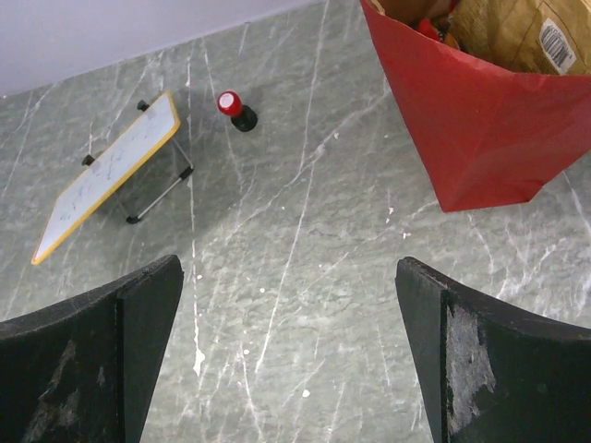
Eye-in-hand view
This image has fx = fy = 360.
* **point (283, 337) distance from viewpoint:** 0.535 meters.
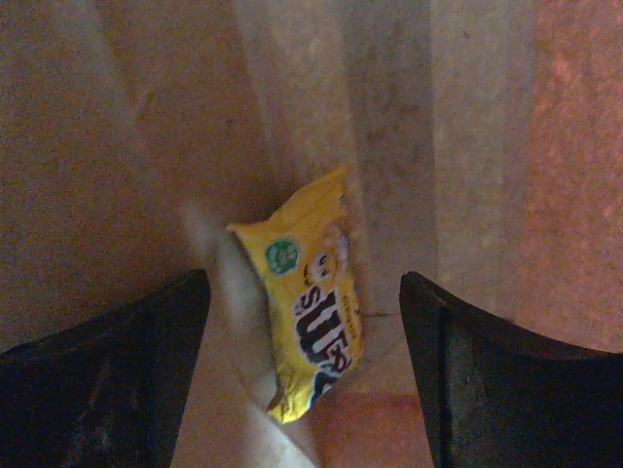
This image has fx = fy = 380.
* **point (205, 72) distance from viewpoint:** 0.135 meters.
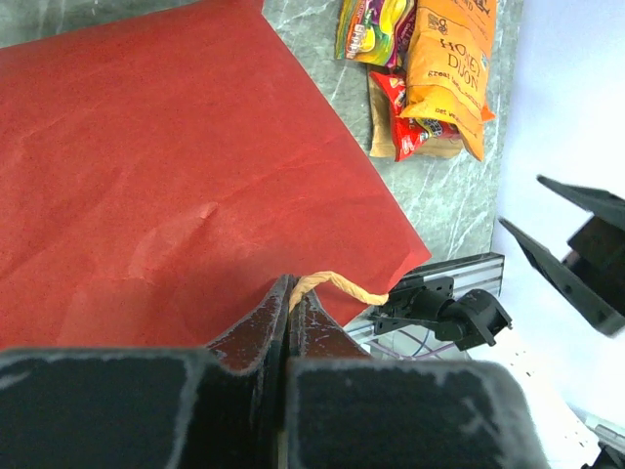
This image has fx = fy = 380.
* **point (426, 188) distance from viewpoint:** 0.635 meters.
